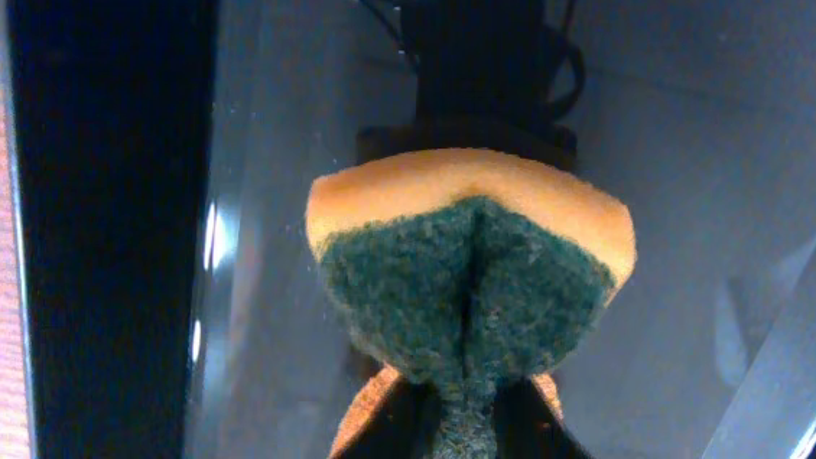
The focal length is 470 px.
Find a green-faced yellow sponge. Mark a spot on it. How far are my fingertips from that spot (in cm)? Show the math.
Where the fingertips would meet: at (461, 365), depth ≈ 9.5 cm
Green-faced yellow sponge: at (472, 247), depth ≈ 8.2 cm
Forward = object depth − fingertip depth = 8.2 − 9.5 = -1.3 cm
Right of the fingertips ≈ 0.2 cm
Down from the fingertips ≈ -2.5 cm
Total distance = √(forward² + right² + down²) = √((-1.3)² + 0.2² + (-2.5)²) = 2.8 cm
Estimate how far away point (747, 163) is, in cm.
10.6
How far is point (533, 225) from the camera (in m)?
0.080
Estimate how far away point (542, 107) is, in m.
0.102
